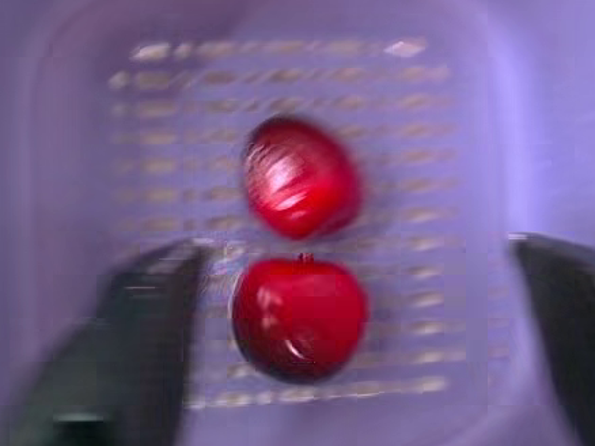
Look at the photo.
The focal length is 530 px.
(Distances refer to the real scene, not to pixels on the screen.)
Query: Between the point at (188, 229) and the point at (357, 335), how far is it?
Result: roughly 52 millimeters
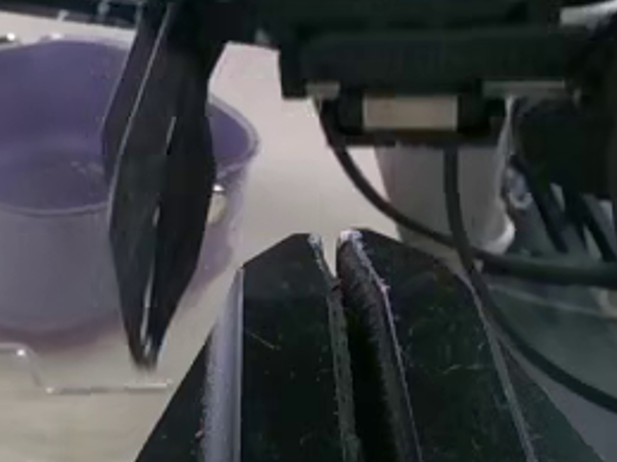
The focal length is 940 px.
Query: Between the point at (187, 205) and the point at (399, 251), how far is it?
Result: roughly 86 millimeters
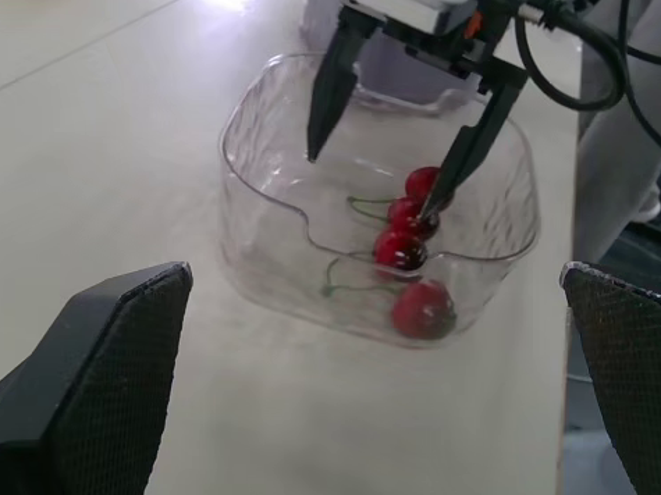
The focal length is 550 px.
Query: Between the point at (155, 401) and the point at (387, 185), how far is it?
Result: roughly 302 millimeters
